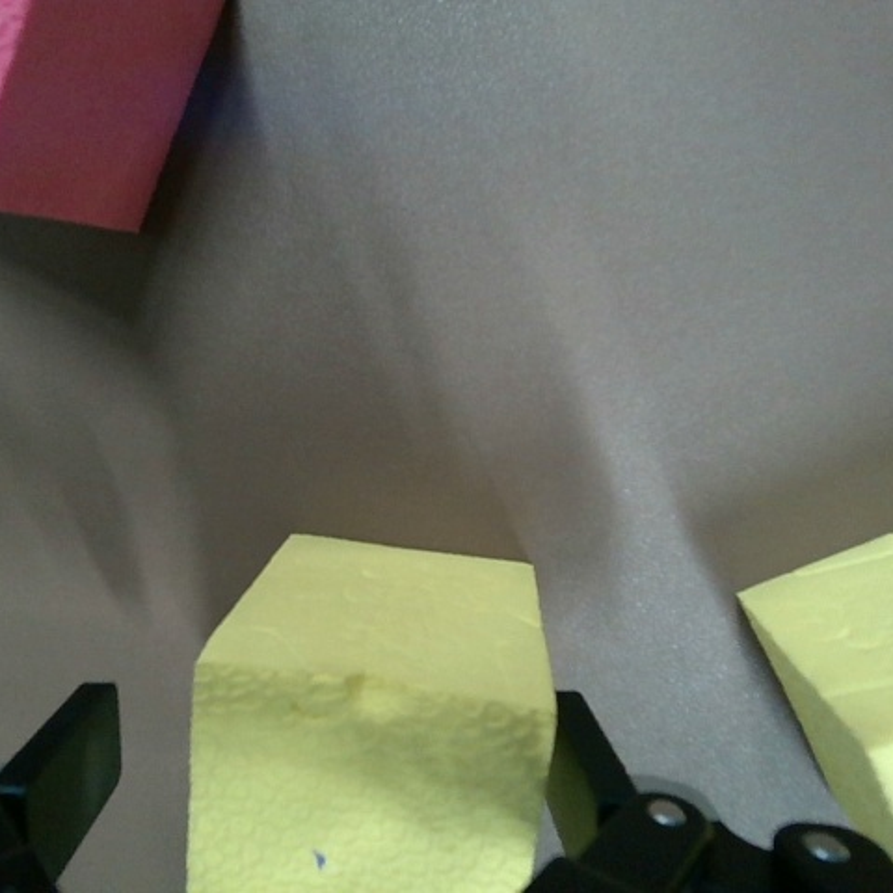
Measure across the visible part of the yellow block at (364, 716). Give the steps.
Actual size ≈ 5.7 cm
Edge pixels: (194, 712), (553, 722)
Apparent size = sqrt((553 - 194)^2 + (722 - 712)^2) = 359 px
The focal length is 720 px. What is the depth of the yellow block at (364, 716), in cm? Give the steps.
Depth = focal length * actual size / apparent size = 720 * 5.7 / 359 = 11.4 cm
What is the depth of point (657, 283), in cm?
15.4
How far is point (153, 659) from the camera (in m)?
0.189
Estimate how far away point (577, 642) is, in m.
0.173
